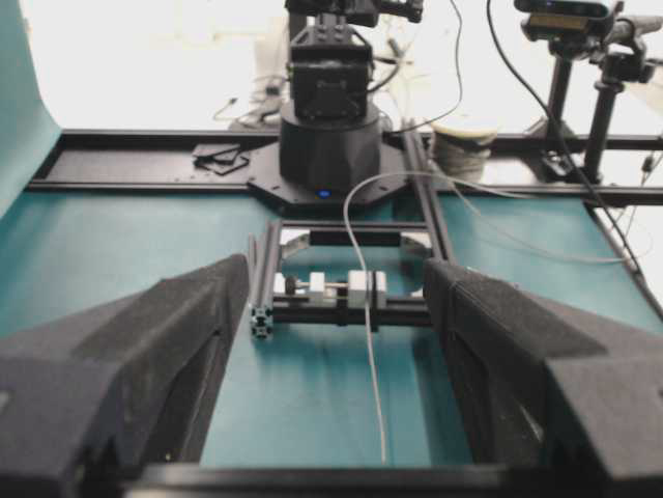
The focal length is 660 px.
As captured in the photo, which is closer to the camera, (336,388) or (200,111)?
(336,388)

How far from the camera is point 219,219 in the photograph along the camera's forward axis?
0.757 meters

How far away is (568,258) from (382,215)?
20.7 cm

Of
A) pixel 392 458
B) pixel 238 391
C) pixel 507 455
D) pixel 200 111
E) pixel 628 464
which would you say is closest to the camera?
pixel 628 464

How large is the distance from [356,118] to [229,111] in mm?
370

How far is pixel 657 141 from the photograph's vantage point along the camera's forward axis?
3.061 ft

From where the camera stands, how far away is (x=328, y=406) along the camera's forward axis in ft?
1.675

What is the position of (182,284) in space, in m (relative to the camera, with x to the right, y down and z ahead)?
(-0.028, 0.008, 0.133)

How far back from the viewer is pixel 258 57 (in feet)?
4.324

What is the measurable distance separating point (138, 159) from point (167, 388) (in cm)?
82.3

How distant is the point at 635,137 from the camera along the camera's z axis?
36.90 inches

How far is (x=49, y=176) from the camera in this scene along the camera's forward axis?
0.844m

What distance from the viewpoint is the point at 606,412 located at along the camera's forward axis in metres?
0.089

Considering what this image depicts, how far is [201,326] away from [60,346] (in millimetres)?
32

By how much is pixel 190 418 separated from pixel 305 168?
65.2cm

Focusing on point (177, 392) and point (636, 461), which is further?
point (177, 392)

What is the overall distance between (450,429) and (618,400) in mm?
424

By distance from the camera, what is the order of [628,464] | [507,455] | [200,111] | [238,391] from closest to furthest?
[628,464] < [507,455] < [238,391] < [200,111]

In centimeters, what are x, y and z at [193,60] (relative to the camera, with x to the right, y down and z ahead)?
(-25.1, -36.4, 130.4)

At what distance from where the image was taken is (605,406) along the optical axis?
89 millimetres

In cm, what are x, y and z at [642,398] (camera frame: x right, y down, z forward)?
(4.4, 2.1, 8.9)

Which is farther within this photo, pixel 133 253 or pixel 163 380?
pixel 133 253

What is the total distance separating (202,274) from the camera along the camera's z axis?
0.142 m
